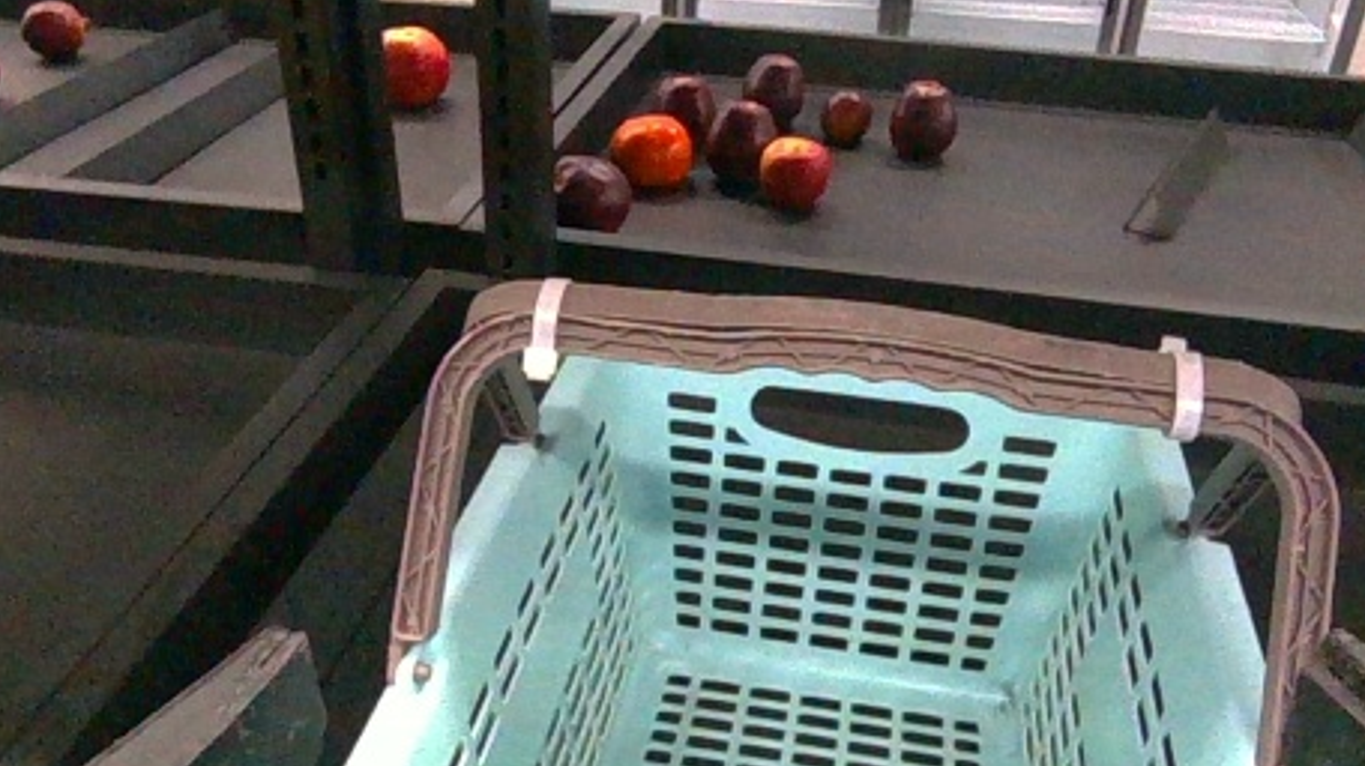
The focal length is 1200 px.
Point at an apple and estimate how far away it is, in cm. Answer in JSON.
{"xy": [797, 169], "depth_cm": 120.6}
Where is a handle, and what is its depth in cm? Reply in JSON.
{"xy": [818, 339], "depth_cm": 37.0}
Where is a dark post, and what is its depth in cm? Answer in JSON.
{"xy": [519, 10], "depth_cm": 81.3}
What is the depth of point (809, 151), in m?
1.22
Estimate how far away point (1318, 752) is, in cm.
9.5
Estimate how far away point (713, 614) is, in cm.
65.6
